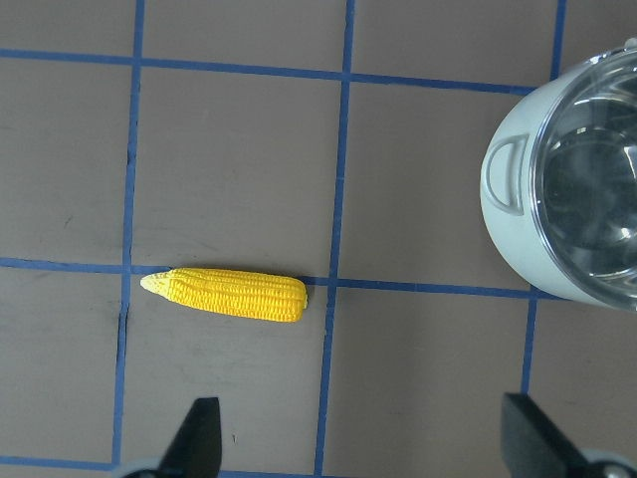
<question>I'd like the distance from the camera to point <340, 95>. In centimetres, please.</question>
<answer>53 centimetres</answer>
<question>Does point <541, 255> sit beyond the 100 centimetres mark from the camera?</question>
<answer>No</answer>
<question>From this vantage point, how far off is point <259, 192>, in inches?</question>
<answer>21 inches</answer>
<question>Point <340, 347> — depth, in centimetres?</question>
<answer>54 centimetres</answer>
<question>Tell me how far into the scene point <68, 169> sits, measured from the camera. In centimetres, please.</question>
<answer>53 centimetres</answer>
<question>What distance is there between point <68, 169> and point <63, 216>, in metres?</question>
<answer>0.05 metres</answer>
